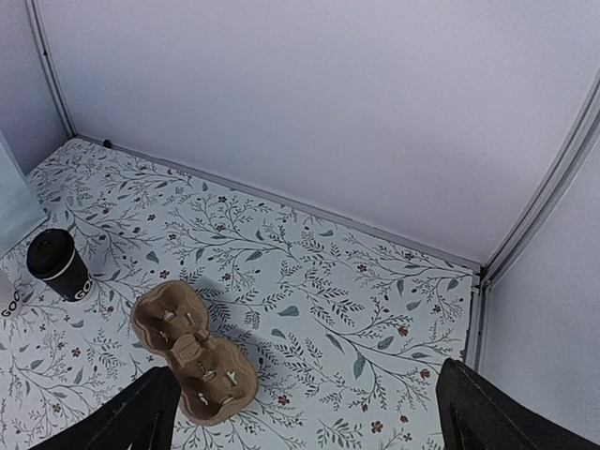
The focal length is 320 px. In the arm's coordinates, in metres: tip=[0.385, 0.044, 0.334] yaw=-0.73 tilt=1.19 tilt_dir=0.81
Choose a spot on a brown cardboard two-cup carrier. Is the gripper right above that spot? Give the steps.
Brown cardboard two-cup carrier: at (192, 352)
Where the gripper would land: (290, 444)
Gap right in the picture ≈ -0.124 m
Gap up in the picture ≈ 0.107 m
Picture right, in the arm's axes = (cos(yaw), sin(yaw)) = (cos(-0.73), sin(-0.73)) = (0.745, -0.667)
Picture up, in the arm's axes = (-sin(yaw), cos(yaw)) = (0.667, 0.745)
Move = gap right × picture right + gap up × picture up = -0.124 × (0.745, -0.667) + 0.107 × (0.667, 0.745) = (-0.021, 0.162) m
Target = tip + move = (0.385, 0.044) + (-0.021, 0.162) = (0.364, 0.206) m
Distance to move = √((-0.021)² + 0.162²) = 0.163 m
Lined up (within 0.02 m)? 0.163 ≥ 0.02, so no
